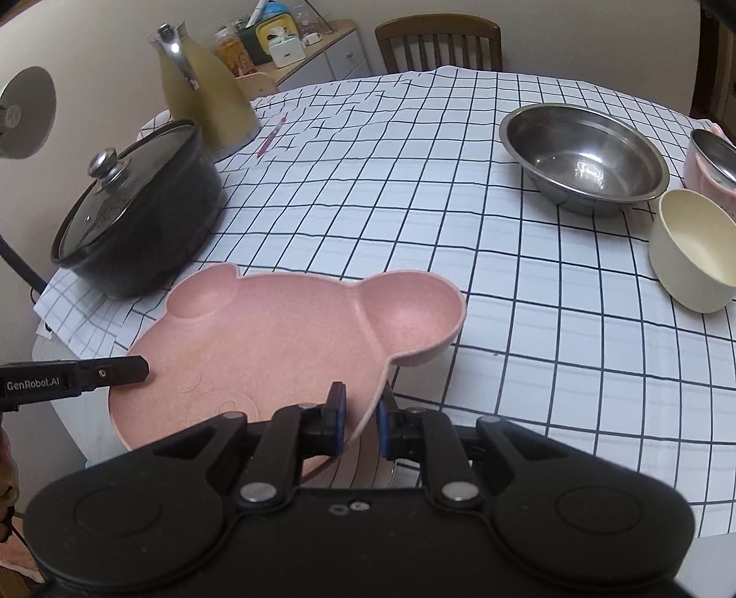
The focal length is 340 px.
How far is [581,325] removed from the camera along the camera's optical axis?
22.5 cm

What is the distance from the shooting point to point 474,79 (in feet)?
1.59

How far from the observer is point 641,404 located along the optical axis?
17.9 centimetres

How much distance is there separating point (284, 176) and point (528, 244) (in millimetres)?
327

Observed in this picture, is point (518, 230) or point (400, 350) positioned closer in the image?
point (400, 350)

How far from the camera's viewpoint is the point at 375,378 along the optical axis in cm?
14.6

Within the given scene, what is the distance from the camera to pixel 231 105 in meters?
0.49

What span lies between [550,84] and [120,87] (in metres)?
0.99

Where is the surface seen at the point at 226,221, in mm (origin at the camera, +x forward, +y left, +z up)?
(419, 181, 120)

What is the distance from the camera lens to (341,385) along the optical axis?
13.6 cm

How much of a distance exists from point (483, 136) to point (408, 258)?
224 millimetres

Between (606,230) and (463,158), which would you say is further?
(463,158)

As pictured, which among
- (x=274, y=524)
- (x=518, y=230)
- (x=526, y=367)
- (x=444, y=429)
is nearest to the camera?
(x=274, y=524)

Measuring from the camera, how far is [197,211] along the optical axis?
1.196 feet

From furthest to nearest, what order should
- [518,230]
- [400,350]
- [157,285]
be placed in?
[157,285], [518,230], [400,350]

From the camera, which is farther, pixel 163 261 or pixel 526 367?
pixel 163 261

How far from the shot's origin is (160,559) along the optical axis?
1.33 inches

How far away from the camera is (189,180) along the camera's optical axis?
337mm

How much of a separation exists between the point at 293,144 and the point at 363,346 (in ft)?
1.44

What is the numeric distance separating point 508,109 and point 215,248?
1.491 ft

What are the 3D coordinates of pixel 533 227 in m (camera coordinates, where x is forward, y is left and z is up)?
(0.285, -0.161, 0.080)

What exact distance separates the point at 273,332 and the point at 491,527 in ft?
0.54

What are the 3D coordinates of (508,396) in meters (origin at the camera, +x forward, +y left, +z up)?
(0.216, -0.101, -0.058)
